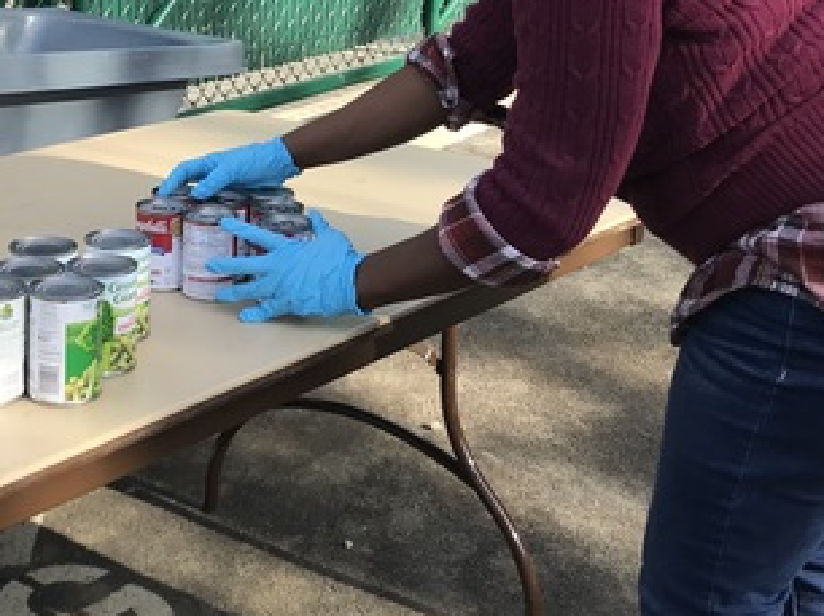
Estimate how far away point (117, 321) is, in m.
2.135
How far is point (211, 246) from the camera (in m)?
2.438
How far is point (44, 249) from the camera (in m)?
2.348
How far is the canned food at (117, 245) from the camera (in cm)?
226.4
